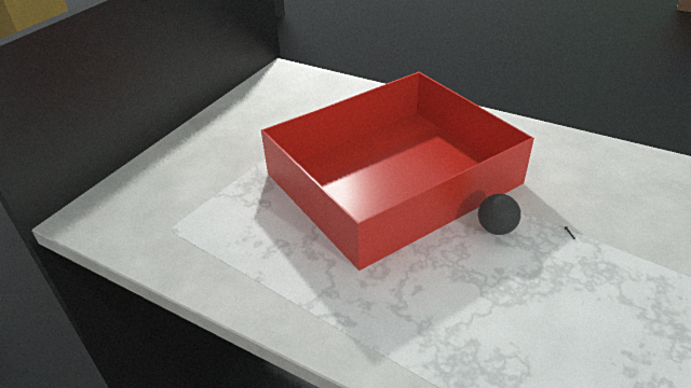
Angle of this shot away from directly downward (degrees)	50°
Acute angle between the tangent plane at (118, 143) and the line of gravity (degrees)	0°
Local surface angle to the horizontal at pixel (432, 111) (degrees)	90°
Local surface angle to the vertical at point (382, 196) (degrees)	90°
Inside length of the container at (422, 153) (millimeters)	304 millimetres
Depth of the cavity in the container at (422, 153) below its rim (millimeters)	82 millimetres
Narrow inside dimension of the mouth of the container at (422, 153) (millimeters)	252 millimetres
